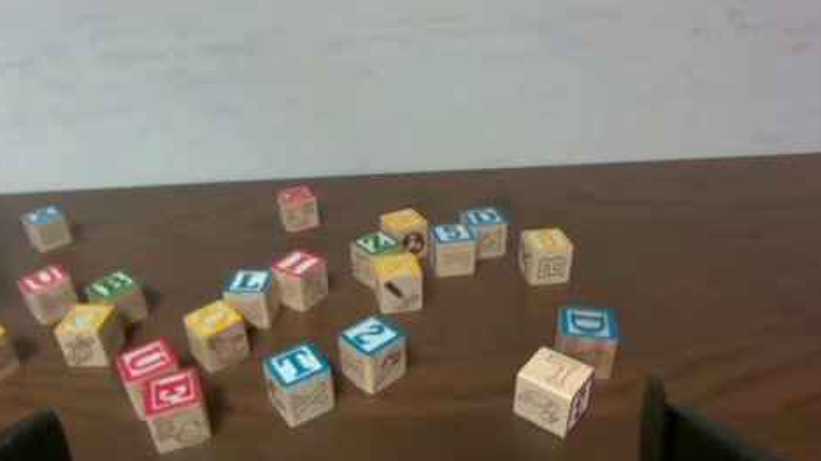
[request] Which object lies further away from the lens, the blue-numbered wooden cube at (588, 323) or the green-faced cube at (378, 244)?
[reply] green-faced cube
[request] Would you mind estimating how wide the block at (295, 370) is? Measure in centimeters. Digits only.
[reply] 3.6
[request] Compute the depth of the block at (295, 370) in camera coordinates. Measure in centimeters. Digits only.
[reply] 31.7
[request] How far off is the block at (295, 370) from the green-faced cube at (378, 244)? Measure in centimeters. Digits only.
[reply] 14.3
